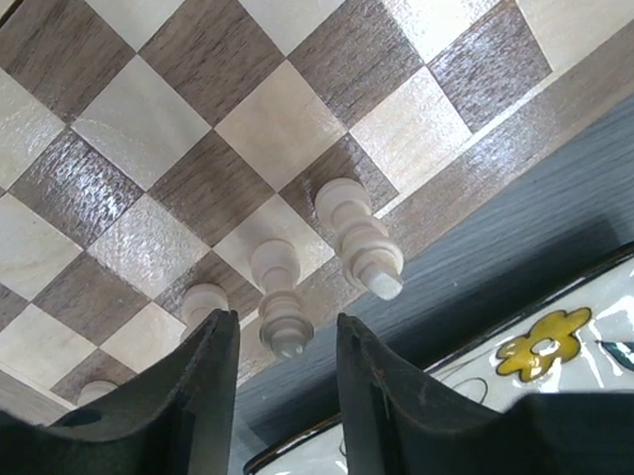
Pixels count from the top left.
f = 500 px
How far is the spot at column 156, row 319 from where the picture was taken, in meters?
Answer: Approximately 0.183 m.
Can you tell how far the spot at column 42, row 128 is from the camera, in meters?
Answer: Approximately 0.146 m.
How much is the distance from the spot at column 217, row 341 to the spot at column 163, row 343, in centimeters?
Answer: Approximately 8.5 cm.
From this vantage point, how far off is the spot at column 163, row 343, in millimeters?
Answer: Approximately 189 mm.
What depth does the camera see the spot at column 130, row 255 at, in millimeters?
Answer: Approximately 169 mm.
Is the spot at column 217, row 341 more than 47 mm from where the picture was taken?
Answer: Yes.
